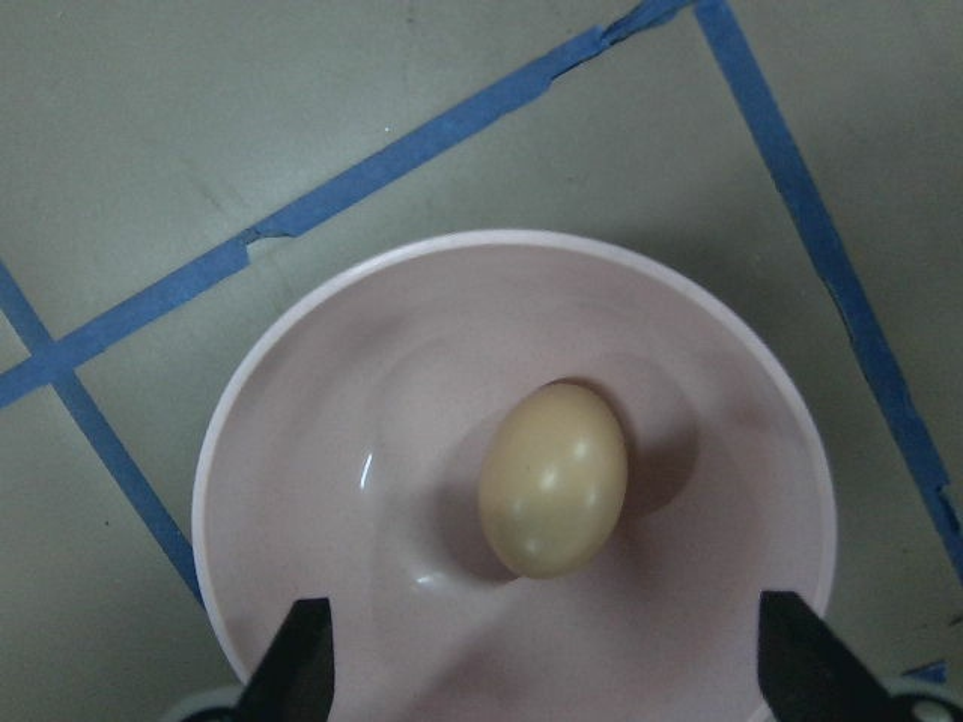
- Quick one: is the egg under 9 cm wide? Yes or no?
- Yes
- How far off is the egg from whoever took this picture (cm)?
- Approximately 19.5 cm
